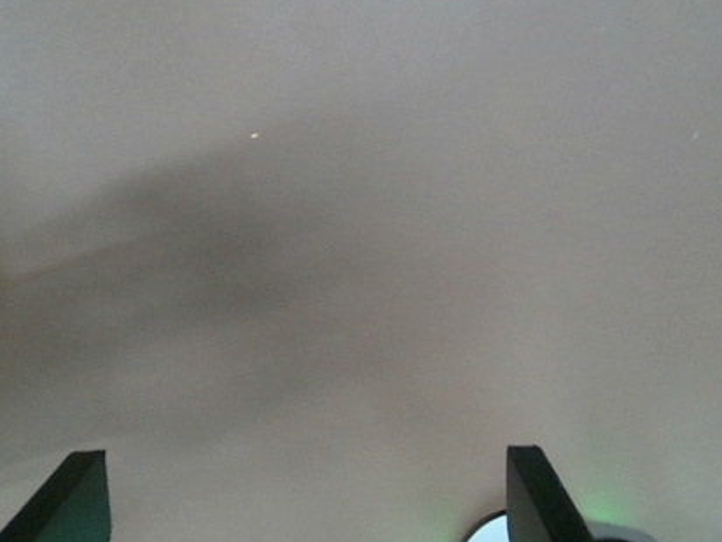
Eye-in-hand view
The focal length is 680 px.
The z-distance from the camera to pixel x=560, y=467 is 0.724 m.
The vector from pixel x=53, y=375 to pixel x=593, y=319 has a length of 0.535 m.
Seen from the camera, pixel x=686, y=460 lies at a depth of 0.720 m.
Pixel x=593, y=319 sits 0.658 m from the camera.
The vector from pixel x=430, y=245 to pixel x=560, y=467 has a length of 0.285 m.
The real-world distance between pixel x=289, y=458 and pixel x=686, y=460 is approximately 0.412 m.
